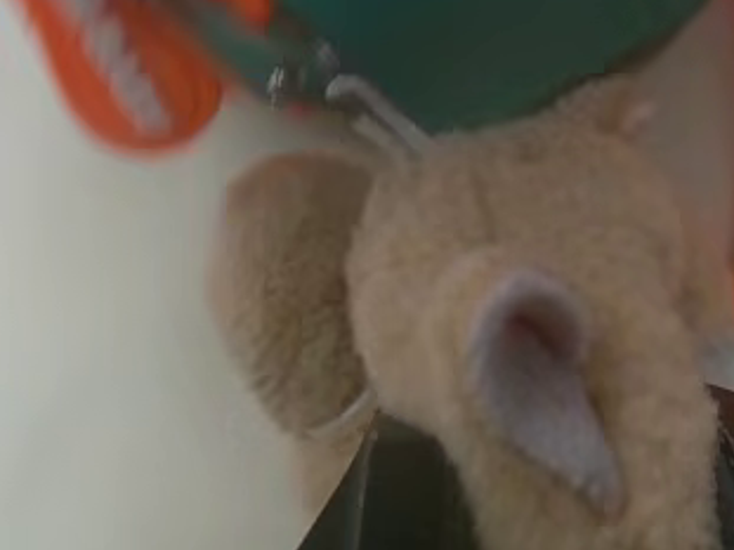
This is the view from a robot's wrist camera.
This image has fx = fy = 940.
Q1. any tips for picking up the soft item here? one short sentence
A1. Squeeze its body gently and keep the jaws clear of the cord and metal clasp so they don't snag.

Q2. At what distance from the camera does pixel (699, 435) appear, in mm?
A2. 68

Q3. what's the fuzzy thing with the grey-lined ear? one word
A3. plush

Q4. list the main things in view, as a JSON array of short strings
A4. ["tan plush toy", "orange tag with pale lettering", "metal clasp", "dark green object", "pale surface"]

